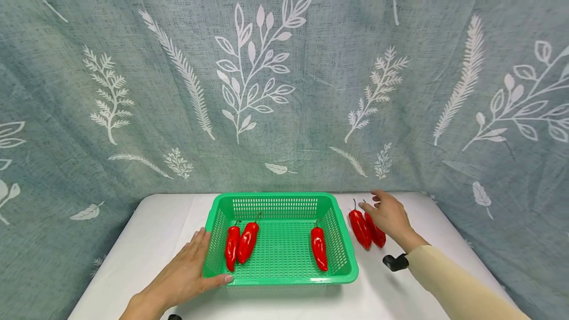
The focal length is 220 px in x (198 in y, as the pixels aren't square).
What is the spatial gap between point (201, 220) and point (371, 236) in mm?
505

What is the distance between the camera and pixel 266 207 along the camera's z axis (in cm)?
66.9

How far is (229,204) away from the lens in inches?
25.31

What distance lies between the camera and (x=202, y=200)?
0.743 meters

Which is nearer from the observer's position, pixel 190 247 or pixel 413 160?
pixel 190 247

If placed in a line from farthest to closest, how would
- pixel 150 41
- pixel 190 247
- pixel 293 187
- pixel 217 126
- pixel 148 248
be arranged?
pixel 293 187
pixel 148 248
pixel 217 126
pixel 190 247
pixel 150 41

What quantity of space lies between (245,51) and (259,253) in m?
0.545

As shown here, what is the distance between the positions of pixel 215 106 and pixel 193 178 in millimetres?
329

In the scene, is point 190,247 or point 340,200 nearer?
point 190,247

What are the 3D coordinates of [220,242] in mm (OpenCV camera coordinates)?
(-150, 242, 580)

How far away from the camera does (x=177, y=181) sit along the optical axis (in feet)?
2.397

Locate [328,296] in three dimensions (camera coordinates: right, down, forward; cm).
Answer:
(11.8, 35.7, 51.6)

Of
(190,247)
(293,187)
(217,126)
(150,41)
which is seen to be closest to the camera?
(150,41)

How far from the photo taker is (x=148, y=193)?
2.482ft

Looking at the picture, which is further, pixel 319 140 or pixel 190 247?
pixel 319 140

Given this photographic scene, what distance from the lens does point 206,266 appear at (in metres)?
0.486

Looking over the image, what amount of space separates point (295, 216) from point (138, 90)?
0.551 meters

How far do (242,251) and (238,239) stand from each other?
3.9cm

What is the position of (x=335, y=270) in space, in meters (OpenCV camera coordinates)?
(0.137, 0.293, 0.519)

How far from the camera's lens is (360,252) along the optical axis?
1.999ft

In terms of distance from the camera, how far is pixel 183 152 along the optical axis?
63.8 centimetres

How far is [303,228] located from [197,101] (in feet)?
1.585

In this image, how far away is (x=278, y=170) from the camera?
2.182ft
